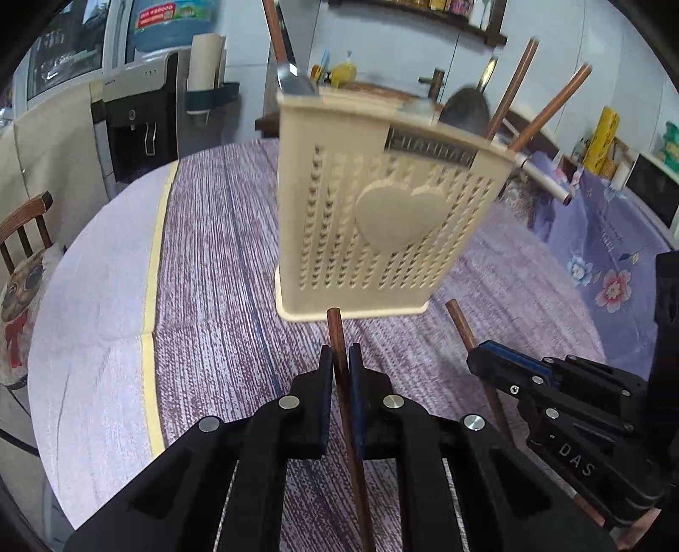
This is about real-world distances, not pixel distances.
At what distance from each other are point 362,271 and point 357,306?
3.9 centimetres

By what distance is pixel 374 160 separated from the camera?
11.1 cm

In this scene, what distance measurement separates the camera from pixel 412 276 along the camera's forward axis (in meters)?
0.186

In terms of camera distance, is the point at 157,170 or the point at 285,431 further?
the point at 157,170

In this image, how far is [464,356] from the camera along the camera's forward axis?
0.656 feet

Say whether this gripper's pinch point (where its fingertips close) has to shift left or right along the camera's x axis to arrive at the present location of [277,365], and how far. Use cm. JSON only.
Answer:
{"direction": "left", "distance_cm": 4.3}

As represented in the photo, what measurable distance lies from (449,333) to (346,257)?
0.123 meters

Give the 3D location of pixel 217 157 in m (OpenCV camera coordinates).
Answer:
(-0.220, -0.228, 0.386)

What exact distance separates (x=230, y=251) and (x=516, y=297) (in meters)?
0.328

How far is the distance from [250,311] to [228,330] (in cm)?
2.4

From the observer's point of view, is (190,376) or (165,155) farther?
(165,155)

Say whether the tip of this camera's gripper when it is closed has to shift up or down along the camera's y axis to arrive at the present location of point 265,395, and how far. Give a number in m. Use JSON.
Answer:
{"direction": "down", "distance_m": 0.036}

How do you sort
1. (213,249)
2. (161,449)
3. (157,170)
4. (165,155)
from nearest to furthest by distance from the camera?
1. (161,449)
2. (213,249)
3. (157,170)
4. (165,155)

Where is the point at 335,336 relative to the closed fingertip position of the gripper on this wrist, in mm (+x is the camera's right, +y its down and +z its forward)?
(-2, -9, 0)

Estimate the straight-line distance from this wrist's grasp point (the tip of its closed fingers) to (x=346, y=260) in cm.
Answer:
6.1

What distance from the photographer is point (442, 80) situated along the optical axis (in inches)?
28.51

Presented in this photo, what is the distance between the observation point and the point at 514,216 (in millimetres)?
451

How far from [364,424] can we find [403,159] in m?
0.112

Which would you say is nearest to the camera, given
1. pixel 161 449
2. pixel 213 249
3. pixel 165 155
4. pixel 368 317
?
pixel 161 449

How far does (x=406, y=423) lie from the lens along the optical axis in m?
0.067

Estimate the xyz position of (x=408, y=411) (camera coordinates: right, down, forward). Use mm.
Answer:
(21, 39, 72)

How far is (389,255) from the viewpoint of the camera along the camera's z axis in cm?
16.3

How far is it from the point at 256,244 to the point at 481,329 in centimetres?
23.5

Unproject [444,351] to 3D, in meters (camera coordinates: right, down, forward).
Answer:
(0.087, 0.055, 0.201)

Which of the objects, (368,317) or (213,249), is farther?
(213,249)

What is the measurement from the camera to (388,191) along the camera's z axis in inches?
4.84

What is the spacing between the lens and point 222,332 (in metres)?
0.177
